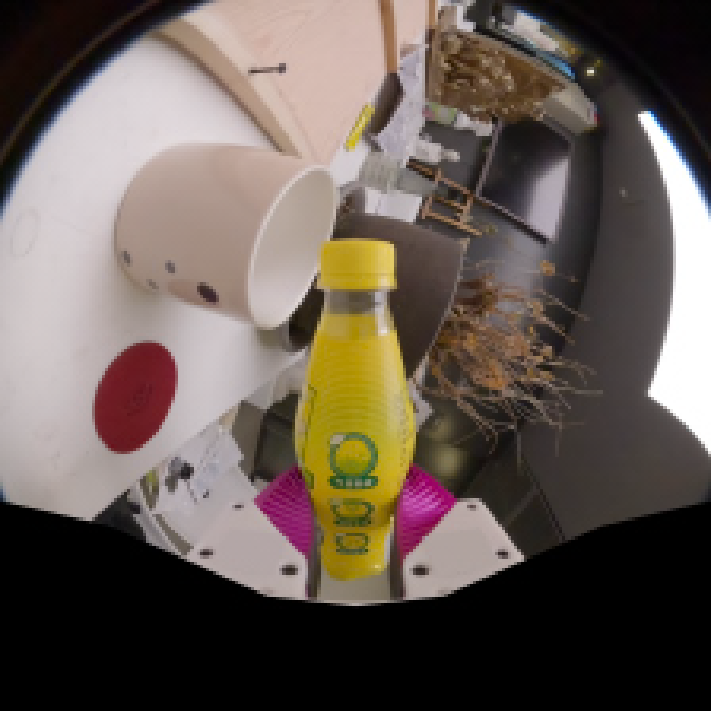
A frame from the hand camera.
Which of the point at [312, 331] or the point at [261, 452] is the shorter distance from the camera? point at [312, 331]
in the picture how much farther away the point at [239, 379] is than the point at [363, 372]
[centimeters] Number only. 24.7
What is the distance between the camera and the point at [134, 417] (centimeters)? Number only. 15.0
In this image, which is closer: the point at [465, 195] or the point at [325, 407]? point at [325, 407]
